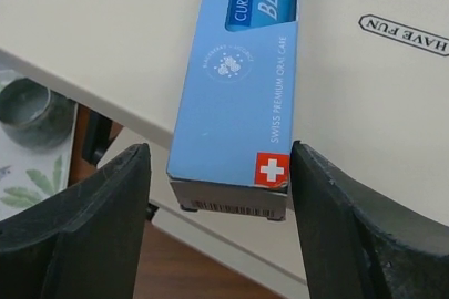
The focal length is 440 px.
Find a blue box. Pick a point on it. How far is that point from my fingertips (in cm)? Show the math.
Where the fingertips would meet: at (218, 152), depth ≈ 14.9 cm
Blue box: at (230, 153), depth ≈ 13.8 cm
Forward = object depth - fingertip depth = 13.8 - 14.9 = -1.1 cm
Right of the fingertips ≈ 0.4 cm
Down from the fingertips ≈ -0.1 cm
Straight-line distance = √(forward² + right² + down²) = √((-1.1)² + 0.4² + (-0.1)²) = 1.2 cm
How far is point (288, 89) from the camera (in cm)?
14.8
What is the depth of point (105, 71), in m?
0.189
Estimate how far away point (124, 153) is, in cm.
13.3
